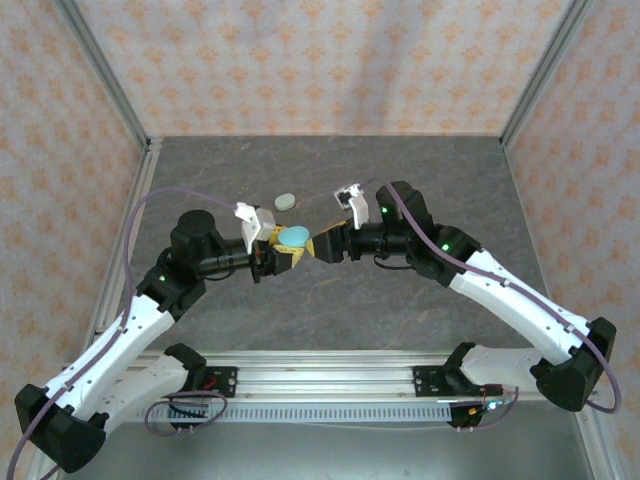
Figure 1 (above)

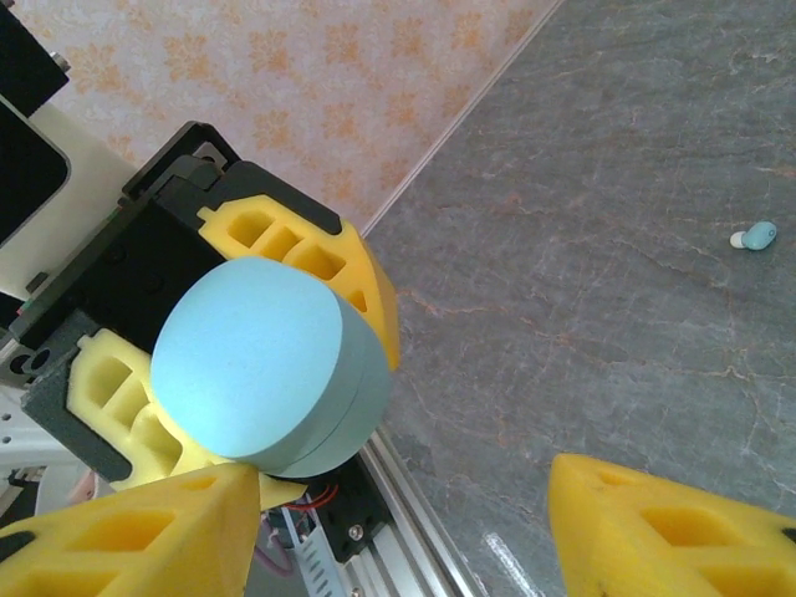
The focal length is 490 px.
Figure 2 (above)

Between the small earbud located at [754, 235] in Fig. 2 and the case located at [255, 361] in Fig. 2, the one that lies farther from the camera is the small earbud.
